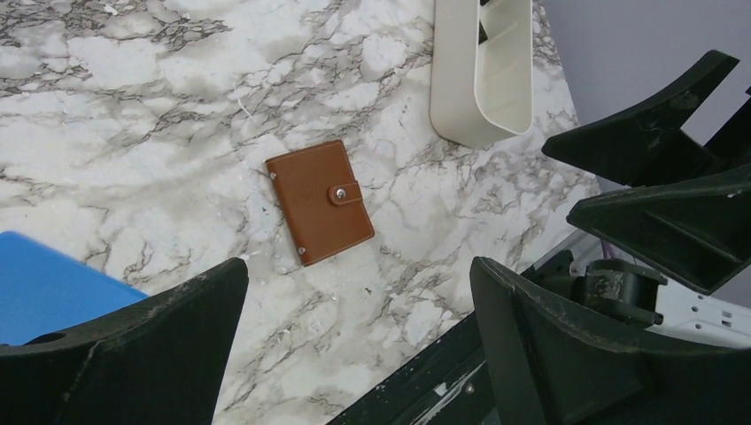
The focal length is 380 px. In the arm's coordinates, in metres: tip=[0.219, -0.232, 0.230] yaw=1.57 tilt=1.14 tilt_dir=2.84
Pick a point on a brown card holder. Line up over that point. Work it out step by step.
Brown card holder: pixel (316, 186)
Where the gripper would land: (230, 277)
Offset right in the image ≈ 0.069 m
Offset up in the image ≈ 0.086 m
Image right, in the arm's axes = (cos(yaw), sin(yaw)) = (cos(1.57), sin(1.57)) = (0.001, 1.000)
Image up, in the arm's axes = (-sin(yaw), cos(yaw)) = (-1.000, 0.001)
Move = offset right × image right + offset up × image up = 0.069 × (0.001, 1.000) + 0.086 × (-1.000, 0.001) = (-0.086, 0.069) m
Target = tip + move = (0.219, -0.232) + (-0.086, 0.069) = (0.133, -0.163) m
Distance to move = √((-0.086)² + 0.069²) = 0.110 m
Lined up already (within 0.02 m)? 0.110 ≥ 0.02, so no
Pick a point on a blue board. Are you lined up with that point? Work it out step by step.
Blue board: pixel (58, 294)
Where the gripper would land: (230, 277)
Offset right in the image ≈ -0.113 m
Offset up in the image ≈ -0.013 m
Image right, in the arm's axes = (cos(yaw), sin(yaw)) = (cos(1.57), sin(1.57)) = (0.001, 1.000)
Image up, in the arm's axes = (-sin(yaw), cos(yaw)) = (-1.000, 0.001)
Move = offset right × image right + offset up × image up = -0.113 × (0.001, 1.000) + (-0.013) × (-1.000, 0.001) = (0.013, -0.113) m
Target = tip + move = (0.219, -0.232) + (0.013, -0.113) = (0.232, -0.345) m
Distance to move = √(0.013² + (-0.113)²) = 0.114 m
Lined up (within 0.02 m)? 0.114 ≥ 0.02, so no
